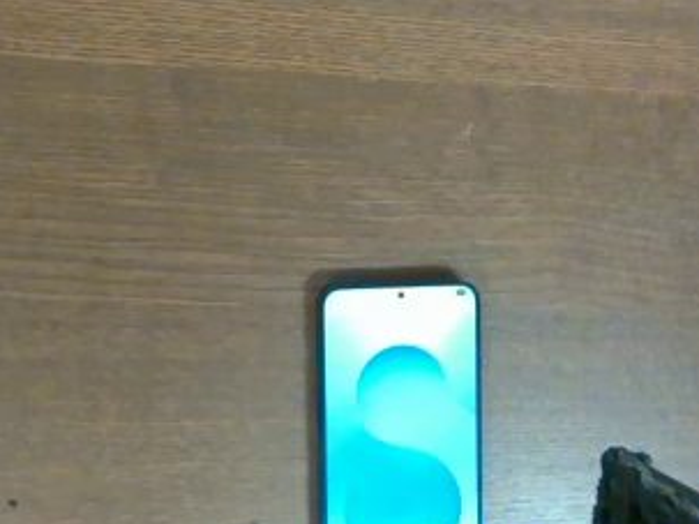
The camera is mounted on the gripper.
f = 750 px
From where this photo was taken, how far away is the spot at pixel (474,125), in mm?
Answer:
I'd estimate 362 mm.
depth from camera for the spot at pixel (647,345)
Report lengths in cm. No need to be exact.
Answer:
About 39 cm.
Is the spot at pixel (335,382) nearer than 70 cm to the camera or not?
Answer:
yes
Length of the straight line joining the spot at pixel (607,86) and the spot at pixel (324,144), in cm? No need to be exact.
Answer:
I get 15 cm.
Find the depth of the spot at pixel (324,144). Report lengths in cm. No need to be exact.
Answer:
I'd say 34 cm.
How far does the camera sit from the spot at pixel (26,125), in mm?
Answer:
303 mm.
